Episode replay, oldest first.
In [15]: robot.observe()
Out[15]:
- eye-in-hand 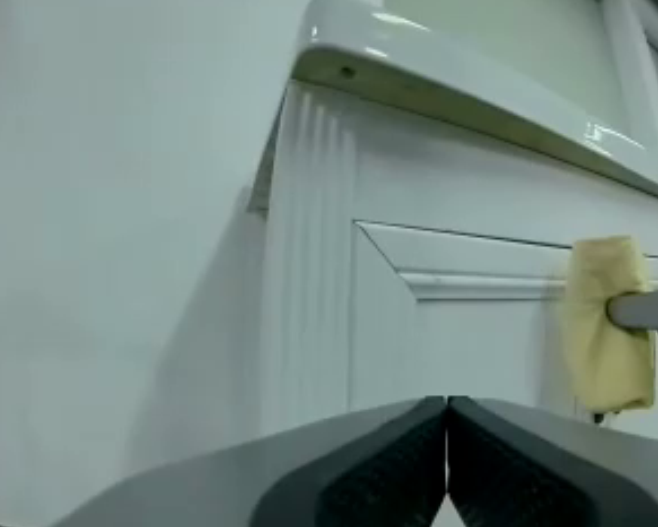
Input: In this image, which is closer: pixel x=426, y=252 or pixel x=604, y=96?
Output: pixel x=426, y=252
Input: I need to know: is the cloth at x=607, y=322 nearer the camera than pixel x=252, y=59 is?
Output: yes
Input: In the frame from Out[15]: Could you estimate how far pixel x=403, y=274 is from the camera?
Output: 23.3cm
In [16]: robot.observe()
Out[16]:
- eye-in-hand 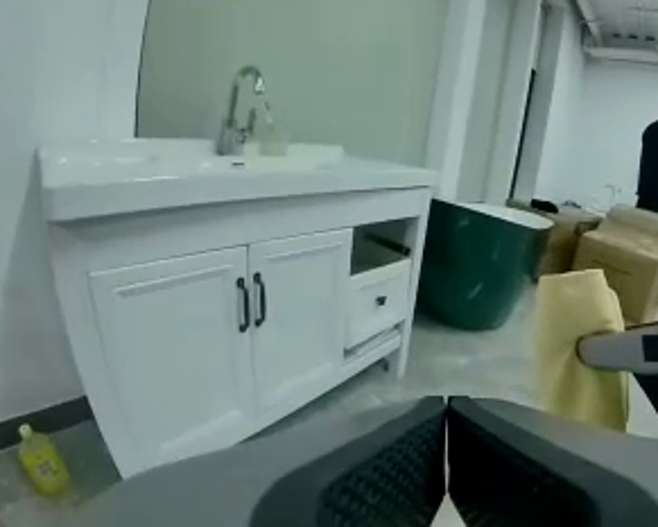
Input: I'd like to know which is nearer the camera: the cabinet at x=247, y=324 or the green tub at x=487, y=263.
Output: the cabinet
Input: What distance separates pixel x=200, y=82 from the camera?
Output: 107.5cm
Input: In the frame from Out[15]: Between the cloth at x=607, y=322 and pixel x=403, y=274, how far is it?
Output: 18.7cm
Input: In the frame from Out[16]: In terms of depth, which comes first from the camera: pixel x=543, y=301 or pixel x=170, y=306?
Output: pixel x=543, y=301
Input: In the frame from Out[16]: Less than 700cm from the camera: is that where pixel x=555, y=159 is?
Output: yes
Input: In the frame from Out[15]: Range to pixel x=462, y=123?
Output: 24.9cm
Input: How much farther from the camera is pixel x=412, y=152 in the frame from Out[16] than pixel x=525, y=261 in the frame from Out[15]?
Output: 163.4cm
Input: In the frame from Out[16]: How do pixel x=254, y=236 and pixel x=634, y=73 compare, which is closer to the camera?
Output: pixel x=254, y=236
